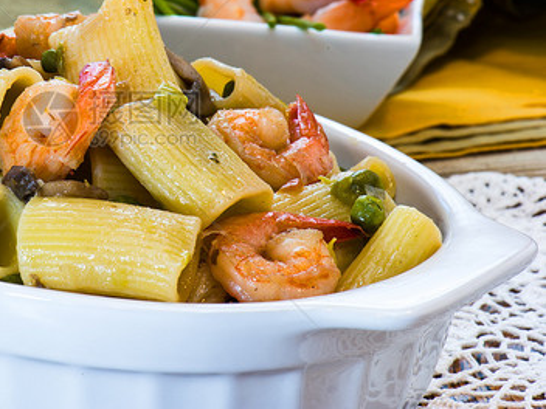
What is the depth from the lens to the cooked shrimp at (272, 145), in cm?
54.9
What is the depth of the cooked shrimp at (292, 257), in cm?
50.1
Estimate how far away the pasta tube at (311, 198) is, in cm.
53.7
